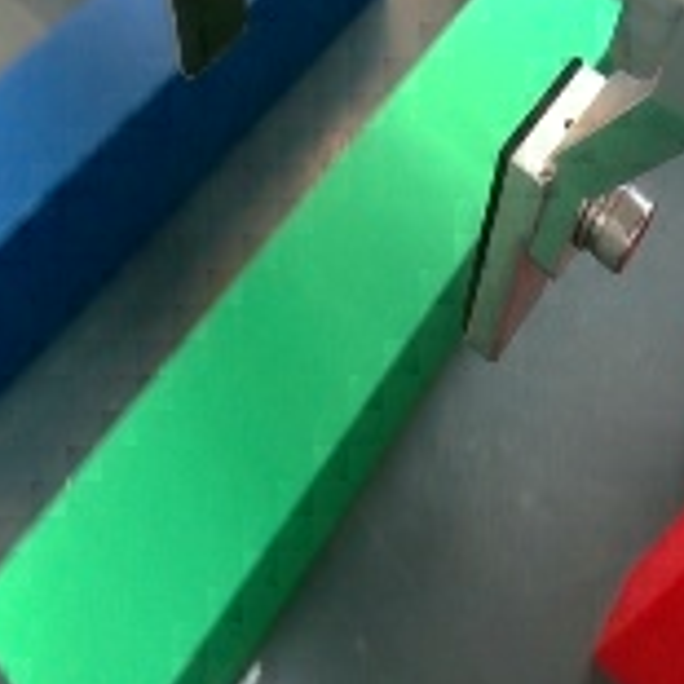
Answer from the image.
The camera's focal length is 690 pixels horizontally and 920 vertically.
Input: What's nearer the camera in this picture, pixel (99, 567) or pixel (266, 262)?
Output: pixel (99, 567)
Input: Depth to pixel (147, 522), please.
Output: 5.3 inches
Input: please estimate depth for pixel (143, 262)
Output: 7.9 inches
Input: Say how far pixel (99, 567) is from pixel (143, 262).
Output: 3.5 inches
Input: does the camera sit more than 2 inches from pixel (271, 492)
True or false?
Output: true
Input: distance from camera to pixel (41, 611)?
Output: 5.0 inches
Input: Where along the depth axis is pixel (134, 41), counting from the camera?
Output: 7.3 inches
Input: What's the length of the vector from pixel (271, 492) to pixel (266, 262)?
Output: 1.7 inches
